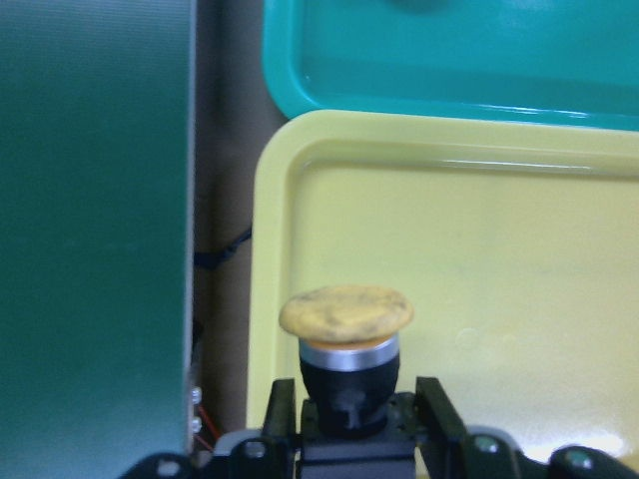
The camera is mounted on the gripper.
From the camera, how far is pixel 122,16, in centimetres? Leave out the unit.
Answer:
16.6
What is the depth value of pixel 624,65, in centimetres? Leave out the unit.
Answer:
27.7
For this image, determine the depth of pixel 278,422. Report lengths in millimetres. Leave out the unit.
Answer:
127
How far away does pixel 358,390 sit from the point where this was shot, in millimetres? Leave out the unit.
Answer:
135
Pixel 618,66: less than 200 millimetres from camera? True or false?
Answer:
false
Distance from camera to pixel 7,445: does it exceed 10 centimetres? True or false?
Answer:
true
